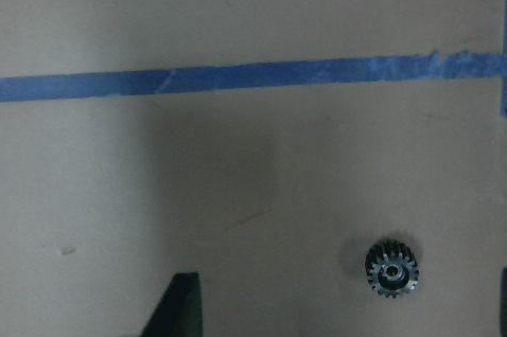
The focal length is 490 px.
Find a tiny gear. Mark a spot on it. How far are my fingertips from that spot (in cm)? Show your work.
Where the fingertips would meet: at (347, 281), depth ≈ 16.0 cm
Tiny gear: at (392, 269), depth ≈ 21.0 cm
Forward = object depth - fingertip depth = 21.0 - 16.0 = 5.0 cm
Right of the fingertips ≈ 2.3 cm
Down from the fingertips ≈ 1.3 cm
Total distance = √(forward² + right² + down²) = √(5.0² + 2.3² + 1.3²) = 5.7 cm
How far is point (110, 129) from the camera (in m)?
0.204
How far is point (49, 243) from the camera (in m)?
0.216
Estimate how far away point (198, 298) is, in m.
0.144
